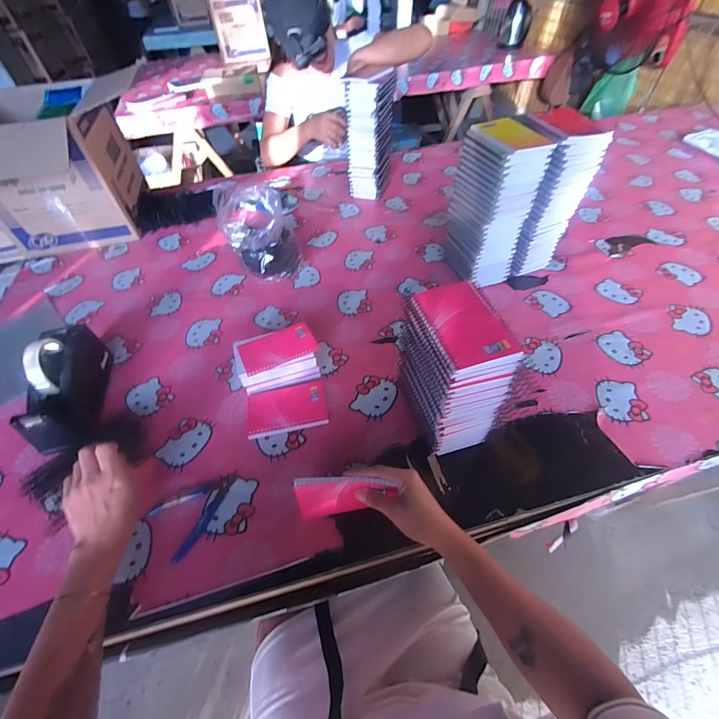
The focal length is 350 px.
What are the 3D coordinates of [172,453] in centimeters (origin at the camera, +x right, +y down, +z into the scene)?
(-29.7, 15.0, 56.4)

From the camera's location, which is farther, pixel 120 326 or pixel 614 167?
pixel 614 167

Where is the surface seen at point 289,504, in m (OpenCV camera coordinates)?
(-0.099, 0.206, 0.504)

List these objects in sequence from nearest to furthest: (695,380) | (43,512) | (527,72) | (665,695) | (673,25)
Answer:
(43,512) → (695,380) → (665,695) → (673,25) → (527,72)

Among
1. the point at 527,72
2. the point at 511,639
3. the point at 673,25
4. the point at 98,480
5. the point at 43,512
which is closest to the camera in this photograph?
the point at 511,639

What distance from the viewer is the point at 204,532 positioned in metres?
0.48

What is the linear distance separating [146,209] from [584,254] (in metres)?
1.18

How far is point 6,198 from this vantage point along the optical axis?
2.749ft

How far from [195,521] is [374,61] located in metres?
1.20

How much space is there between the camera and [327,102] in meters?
1.25

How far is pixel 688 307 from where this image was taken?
2.382 feet

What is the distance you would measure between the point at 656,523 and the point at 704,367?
1006 mm

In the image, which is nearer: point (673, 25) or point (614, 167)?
point (614, 167)

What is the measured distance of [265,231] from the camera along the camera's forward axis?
0.72m

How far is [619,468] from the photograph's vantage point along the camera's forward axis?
52.3cm

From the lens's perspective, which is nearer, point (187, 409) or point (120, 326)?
point (187, 409)

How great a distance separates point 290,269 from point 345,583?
64.3 cm

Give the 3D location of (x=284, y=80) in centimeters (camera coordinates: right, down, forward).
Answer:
(-24.8, -92.8, 117.7)

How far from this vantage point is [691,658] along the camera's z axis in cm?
109.4

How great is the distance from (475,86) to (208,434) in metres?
2.60

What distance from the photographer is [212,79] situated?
1.97m

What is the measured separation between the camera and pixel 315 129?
3.511ft

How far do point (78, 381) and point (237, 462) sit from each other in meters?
0.32
